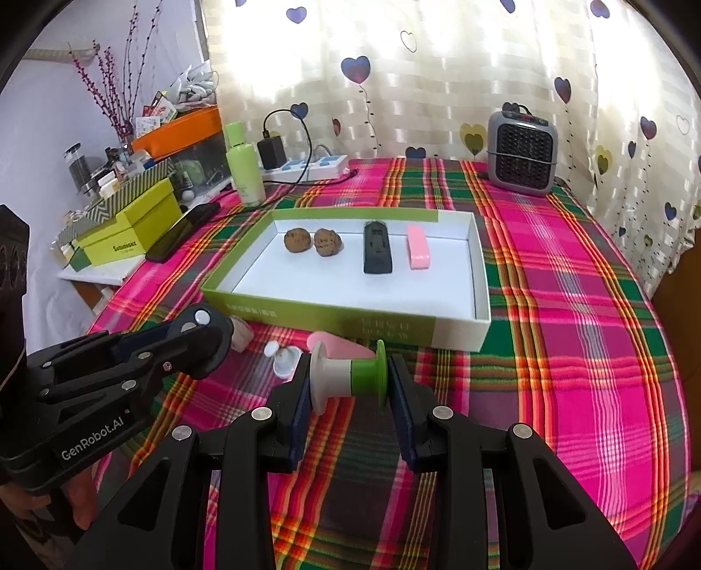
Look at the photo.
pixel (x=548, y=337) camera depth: 17.3 cm
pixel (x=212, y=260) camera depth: 32.8 cm
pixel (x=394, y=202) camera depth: 35.4 cm
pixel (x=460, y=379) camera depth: 16.7 cm
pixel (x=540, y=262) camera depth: 23.4 cm
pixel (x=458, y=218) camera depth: 25.8 cm
